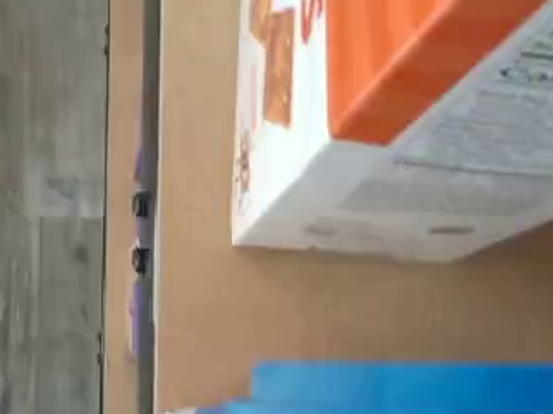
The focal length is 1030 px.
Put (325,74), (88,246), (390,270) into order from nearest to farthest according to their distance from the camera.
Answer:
(325,74) < (390,270) < (88,246)

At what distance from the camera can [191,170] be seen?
0.327 m

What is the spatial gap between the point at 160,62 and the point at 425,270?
10.8 centimetres

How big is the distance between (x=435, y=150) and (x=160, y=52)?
153 millimetres

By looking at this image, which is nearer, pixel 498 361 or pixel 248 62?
pixel 248 62

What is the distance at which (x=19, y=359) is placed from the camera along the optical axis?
989mm

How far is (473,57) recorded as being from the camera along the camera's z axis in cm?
15.5

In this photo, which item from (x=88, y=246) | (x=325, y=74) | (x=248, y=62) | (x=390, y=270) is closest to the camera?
(x=325, y=74)

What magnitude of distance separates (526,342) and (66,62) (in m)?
0.801

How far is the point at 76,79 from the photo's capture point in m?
1.057

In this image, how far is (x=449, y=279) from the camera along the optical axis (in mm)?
335

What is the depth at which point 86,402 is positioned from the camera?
0.993 m

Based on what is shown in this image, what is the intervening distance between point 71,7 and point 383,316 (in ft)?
2.674

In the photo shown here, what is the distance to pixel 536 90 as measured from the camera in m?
0.167

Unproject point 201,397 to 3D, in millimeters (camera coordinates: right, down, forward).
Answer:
(-23, 58, 314)

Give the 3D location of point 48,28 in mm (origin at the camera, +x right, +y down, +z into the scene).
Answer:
(-231, -181, 1061)

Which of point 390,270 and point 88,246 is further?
point 88,246

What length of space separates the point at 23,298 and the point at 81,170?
0.141m

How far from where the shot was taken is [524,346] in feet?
1.107

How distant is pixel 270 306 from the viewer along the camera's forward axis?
1.060 feet

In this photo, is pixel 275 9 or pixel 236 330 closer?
pixel 275 9

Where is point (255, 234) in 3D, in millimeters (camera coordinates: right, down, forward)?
(-6, 8, 305)

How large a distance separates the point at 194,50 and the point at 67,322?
712 mm
